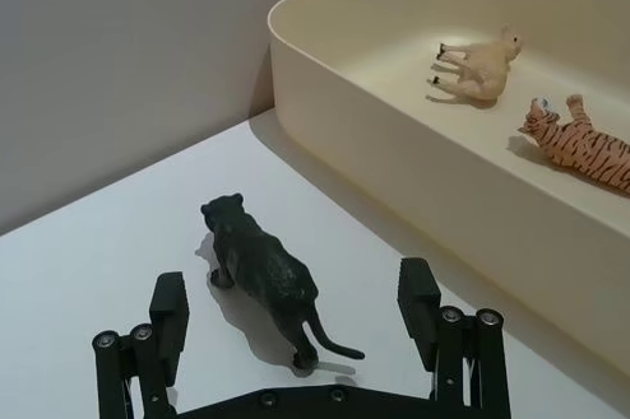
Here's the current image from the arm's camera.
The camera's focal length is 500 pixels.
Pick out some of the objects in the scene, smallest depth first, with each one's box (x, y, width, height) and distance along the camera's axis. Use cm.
black panther figurine: [200, 194, 165, 175], 22.0 cm
beige lamb figurine: [429, 25, 93, 77], 36.7 cm

